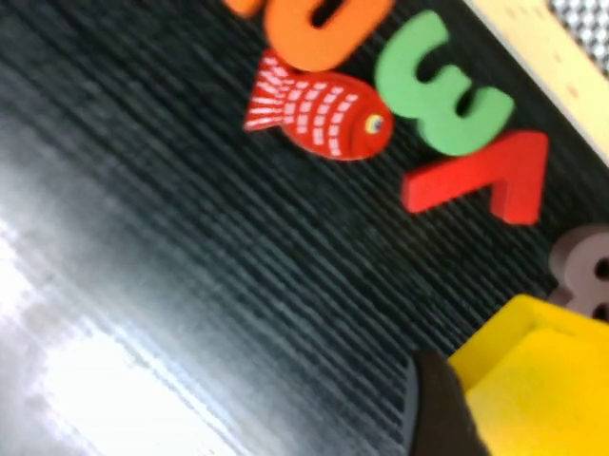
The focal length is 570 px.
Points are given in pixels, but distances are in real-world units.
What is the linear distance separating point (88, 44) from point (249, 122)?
0.167 feet

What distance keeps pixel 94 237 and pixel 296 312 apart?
67 millimetres

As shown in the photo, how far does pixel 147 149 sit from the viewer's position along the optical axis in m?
0.170

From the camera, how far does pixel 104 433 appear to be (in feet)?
0.636

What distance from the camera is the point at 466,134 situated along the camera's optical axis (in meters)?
0.156

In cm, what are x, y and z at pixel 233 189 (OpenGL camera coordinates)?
(-1.9, 1.4, -17.3)

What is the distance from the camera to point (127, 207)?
17.5 centimetres

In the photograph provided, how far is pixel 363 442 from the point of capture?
19.6cm

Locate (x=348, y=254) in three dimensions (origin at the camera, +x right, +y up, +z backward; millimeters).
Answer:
(16, -6, -179)

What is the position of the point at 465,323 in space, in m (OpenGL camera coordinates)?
(0.054, -0.028, -0.184)

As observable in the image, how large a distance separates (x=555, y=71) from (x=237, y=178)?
9.3cm

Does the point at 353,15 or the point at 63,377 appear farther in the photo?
the point at 63,377

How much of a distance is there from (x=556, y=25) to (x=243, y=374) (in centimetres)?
13.8

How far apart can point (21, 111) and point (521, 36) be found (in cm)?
14.1

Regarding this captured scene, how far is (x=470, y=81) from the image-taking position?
0.537 ft

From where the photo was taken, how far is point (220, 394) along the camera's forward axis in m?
0.191

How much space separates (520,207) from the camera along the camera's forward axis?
0.532 ft

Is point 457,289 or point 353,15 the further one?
point 457,289

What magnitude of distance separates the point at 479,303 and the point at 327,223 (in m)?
0.055

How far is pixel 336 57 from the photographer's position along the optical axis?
15.3 cm
